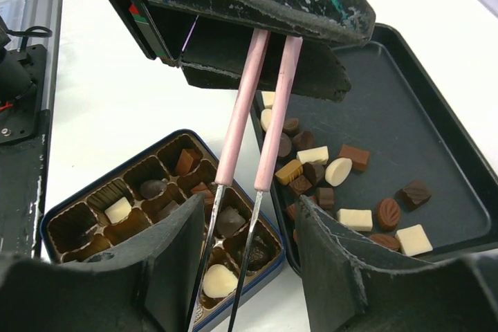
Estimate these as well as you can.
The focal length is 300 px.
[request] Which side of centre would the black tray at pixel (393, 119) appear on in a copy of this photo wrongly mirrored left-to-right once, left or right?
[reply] left
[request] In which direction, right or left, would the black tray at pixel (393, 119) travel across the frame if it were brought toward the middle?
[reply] left
